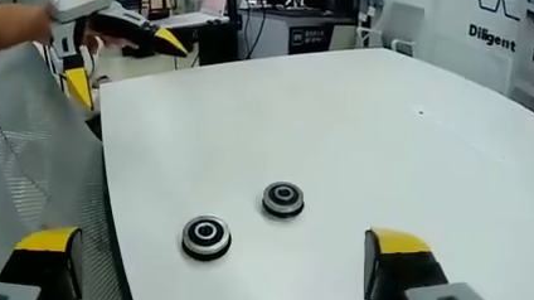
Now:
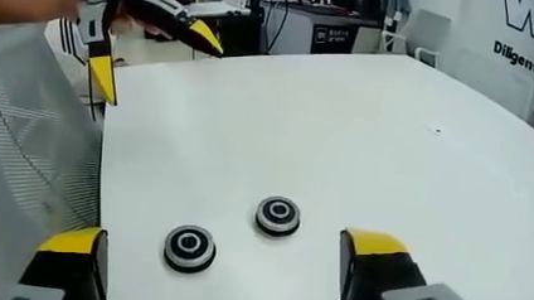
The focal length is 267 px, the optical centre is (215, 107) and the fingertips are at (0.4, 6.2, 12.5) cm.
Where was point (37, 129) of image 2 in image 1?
[36, 143]
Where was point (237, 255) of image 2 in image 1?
[249, 239]
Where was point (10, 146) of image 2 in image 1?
[12, 161]
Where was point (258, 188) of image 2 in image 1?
[260, 176]
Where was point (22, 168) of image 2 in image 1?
[23, 182]
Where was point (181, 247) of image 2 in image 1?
[199, 236]
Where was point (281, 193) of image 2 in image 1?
[283, 179]
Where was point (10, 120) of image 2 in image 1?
[11, 135]
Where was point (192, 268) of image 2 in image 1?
[210, 255]
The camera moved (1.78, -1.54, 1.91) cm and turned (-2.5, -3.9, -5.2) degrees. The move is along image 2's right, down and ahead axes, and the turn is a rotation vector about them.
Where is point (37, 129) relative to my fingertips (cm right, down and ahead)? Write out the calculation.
In image 1: (36, 143)
Lens distortion: too large to triangulate
Estimated depth ≈ 24.1 cm
Right of the camera ≈ -19.3 cm
Down from the camera ≈ 2.3 cm
From the fingertips = (right, down, depth) - fingertips = (-19.3, 2.3, 24.1) - (0.4, 6.2, 12.5) = (-19.7, -3.9, 11.6) cm
Between the fingers? no
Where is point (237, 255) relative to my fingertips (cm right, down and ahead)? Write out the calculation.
In image 1: (249, 239)
Lens distortion: too large to triangulate
Estimated depth ≈ 21.1 cm
Right of the camera ≈ 1.9 cm
Down from the camera ≈ 13.1 cm
From the fingertips = (right, down, depth) - fingertips = (1.9, 13.1, 21.1) - (0.4, 6.2, 12.5) = (1.5, 6.9, 8.6) cm
Between the fingers? no
